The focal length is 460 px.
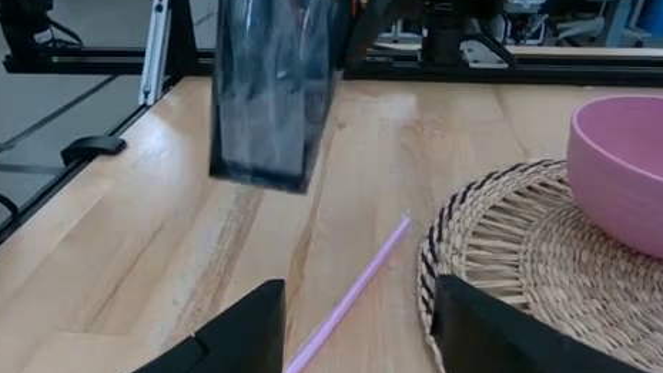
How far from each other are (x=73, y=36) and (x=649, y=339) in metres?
0.797

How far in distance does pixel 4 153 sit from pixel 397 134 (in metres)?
2.425

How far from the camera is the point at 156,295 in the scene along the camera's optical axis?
0.289 meters

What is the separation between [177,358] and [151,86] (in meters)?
0.579

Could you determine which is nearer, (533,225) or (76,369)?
(76,369)

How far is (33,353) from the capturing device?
248 mm

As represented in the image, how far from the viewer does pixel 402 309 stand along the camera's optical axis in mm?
281

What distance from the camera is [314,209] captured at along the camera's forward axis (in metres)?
0.373

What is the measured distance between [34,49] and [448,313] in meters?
0.771

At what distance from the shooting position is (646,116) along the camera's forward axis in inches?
14.45

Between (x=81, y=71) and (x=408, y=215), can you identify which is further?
(x=81, y=71)

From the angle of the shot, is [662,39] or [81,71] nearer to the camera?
[81,71]

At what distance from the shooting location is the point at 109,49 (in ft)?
2.319

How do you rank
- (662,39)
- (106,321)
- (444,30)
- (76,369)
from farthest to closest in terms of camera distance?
(662,39) > (444,30) > (106,321) > (76,369)

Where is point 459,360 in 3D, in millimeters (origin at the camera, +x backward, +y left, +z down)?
(-90, -25, 34)

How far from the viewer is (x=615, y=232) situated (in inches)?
12.12

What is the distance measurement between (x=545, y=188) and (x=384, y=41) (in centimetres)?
39.9

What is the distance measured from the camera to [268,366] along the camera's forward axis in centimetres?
8.2

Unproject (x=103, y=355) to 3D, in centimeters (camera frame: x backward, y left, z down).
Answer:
(-24.9, 12.9, 9.5)

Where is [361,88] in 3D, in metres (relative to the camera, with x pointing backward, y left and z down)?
(-0.615, -0.038, -0.126)

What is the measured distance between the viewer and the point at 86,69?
680 millimetres

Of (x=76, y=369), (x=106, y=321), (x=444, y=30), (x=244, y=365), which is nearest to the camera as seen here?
(x=244, y=365)

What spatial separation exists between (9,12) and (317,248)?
614 millimetres
